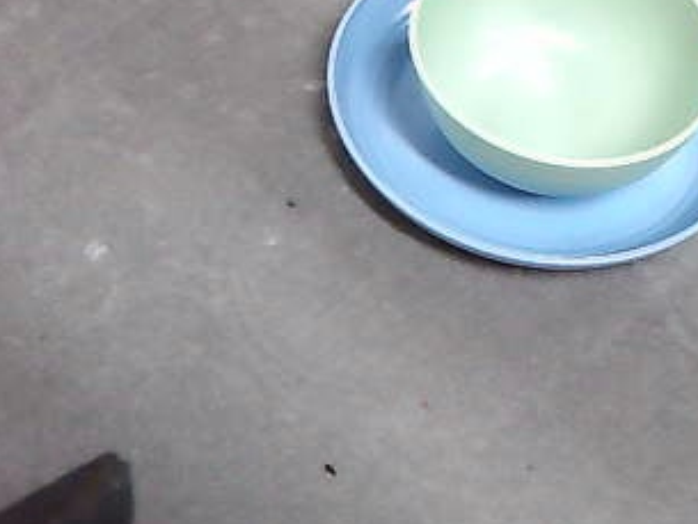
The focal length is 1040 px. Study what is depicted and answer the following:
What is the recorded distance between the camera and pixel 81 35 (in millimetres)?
514

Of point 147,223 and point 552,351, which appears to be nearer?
point 552,351

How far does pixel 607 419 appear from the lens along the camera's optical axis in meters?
0.401

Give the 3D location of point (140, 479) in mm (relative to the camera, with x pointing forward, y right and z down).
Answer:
(393, -73, 78)

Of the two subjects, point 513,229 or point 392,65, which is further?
point 392,65

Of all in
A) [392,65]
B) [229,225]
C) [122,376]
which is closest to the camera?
[122,376]

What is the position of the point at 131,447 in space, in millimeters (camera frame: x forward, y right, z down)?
(400, -78, 67)

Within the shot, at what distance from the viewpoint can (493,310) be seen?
428 millimetres

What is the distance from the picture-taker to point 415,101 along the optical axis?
48.6cm

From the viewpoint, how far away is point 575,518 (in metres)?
0.380

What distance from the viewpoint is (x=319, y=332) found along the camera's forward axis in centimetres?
42.4

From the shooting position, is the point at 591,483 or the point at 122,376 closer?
the point at 591,483

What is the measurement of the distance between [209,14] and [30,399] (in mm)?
210

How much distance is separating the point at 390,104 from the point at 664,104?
0.126m

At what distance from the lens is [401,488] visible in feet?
1.273

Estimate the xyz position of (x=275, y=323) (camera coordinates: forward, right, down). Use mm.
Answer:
(426, -29, 25)

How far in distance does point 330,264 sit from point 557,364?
0.340ft

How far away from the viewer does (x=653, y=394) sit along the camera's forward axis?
40.7 cm

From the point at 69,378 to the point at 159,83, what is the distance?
15.1 centimetres

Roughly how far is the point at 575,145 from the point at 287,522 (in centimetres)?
21.0

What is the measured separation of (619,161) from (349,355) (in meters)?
0.132

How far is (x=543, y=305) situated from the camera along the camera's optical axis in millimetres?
430

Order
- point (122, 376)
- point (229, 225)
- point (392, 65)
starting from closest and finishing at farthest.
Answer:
point (122, 376) < point (229, 225) < point (392, 65)
